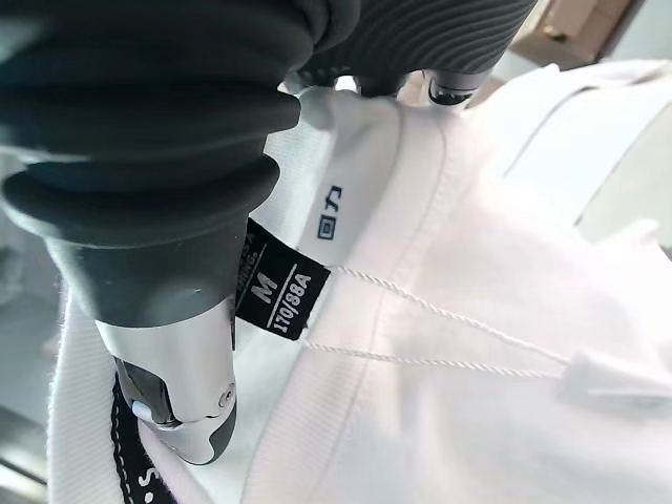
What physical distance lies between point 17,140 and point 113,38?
0.02 meters

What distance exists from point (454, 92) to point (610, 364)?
0.360 feet

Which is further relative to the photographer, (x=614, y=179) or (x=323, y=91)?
(x=614, y=179)

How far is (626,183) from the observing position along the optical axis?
54.6cm

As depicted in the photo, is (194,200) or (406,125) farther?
(406,125)

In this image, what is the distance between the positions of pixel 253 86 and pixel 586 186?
759 millimetres

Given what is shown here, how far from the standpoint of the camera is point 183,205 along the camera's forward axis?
0.213 ft

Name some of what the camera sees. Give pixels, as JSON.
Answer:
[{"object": "black size label", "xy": [274, 293]}]

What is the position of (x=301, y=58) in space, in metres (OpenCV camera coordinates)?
(-0.004, -0.039, 0.063)

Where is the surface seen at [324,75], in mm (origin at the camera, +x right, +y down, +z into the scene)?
(1, -58, 102)

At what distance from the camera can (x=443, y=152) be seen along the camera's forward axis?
0.13m

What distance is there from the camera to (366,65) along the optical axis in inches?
3.59

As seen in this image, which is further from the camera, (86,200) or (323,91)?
(323,91)

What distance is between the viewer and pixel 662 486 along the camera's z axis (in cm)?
12.8

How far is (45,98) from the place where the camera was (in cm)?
4.9

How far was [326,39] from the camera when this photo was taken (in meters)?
0.06

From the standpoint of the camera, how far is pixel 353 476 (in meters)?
0.11

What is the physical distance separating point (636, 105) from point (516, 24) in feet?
2.57
